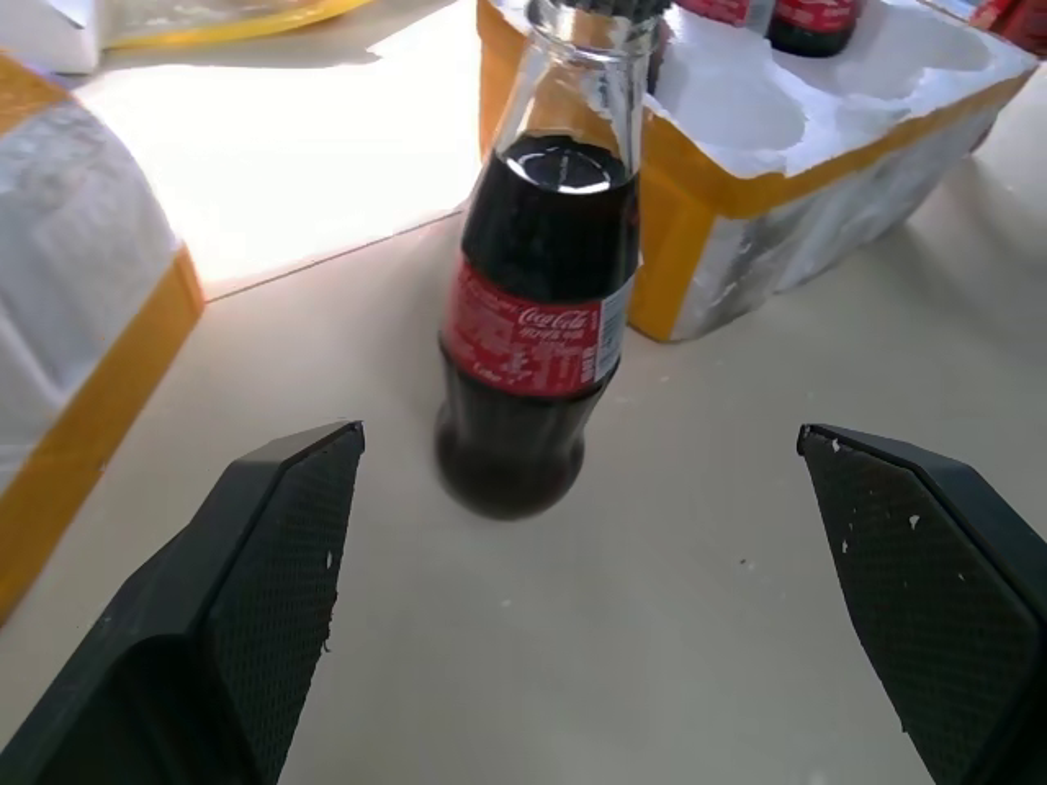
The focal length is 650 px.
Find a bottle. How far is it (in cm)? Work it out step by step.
Pixel: (532, 327)
Opposite edges: (463, 235), (636, 270)
Span in the image = √((636 - 463)² + (270 - 235)²) = 177 px
Real span ≈ 4.6 cm
Depth = focal length · real span / span in the image = 650 · 4.6 / 177 = 16.9 cm
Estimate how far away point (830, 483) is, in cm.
9.4
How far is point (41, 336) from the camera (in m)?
0.197
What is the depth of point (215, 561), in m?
0.062
